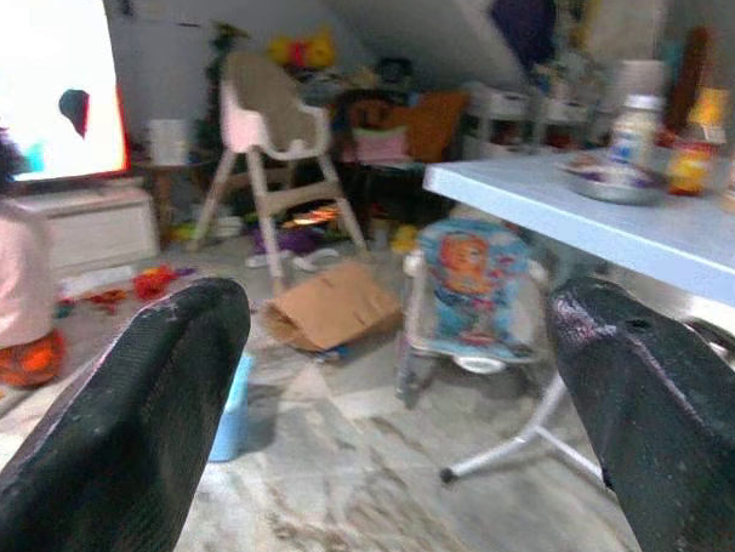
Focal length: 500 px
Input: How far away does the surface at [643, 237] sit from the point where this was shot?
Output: Approximately 0.550 meters
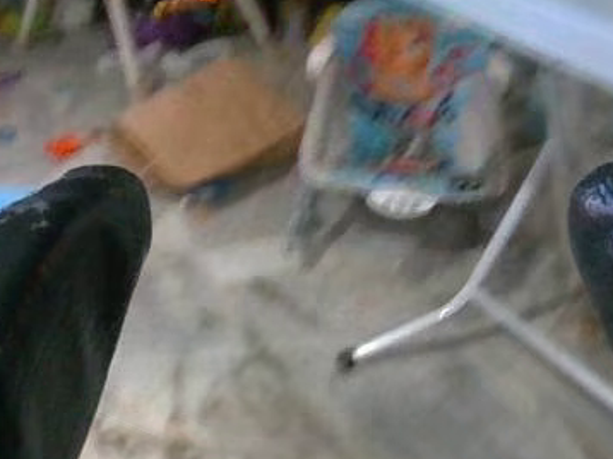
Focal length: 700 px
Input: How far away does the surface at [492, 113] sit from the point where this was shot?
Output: Approximately 1.261 meters
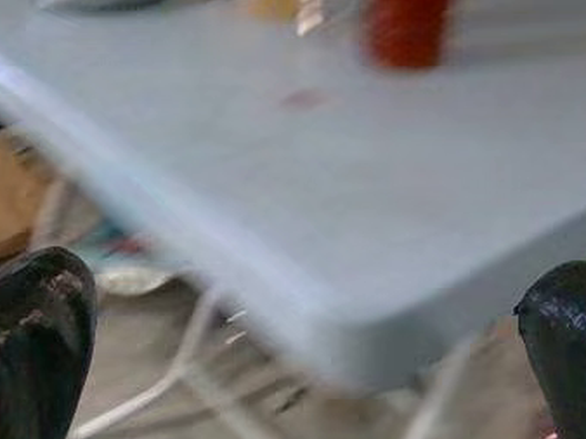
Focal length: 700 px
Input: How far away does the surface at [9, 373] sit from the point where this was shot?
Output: Approximately 0.068 meters
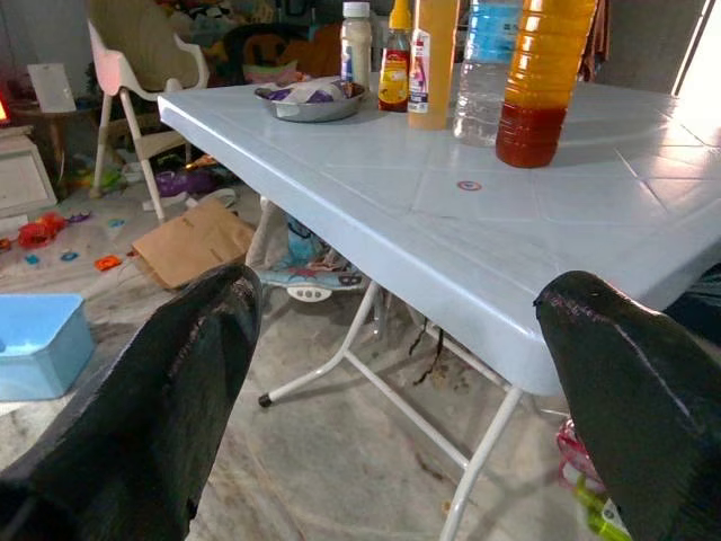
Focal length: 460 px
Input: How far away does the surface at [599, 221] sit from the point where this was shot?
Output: Approximately 0.351 meters
